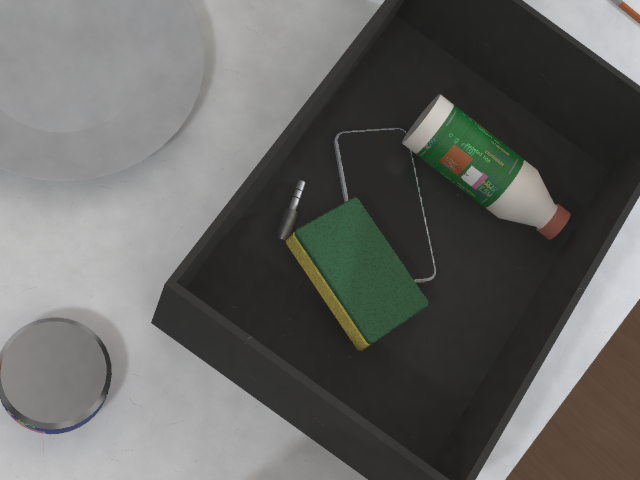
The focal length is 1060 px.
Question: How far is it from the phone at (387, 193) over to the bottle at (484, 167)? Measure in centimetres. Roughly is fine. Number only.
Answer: 9

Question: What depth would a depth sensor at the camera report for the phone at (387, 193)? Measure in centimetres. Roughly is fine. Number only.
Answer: 93

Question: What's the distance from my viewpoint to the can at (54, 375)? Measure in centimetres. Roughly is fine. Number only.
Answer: 79

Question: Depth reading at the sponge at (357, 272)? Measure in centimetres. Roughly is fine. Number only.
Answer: 86

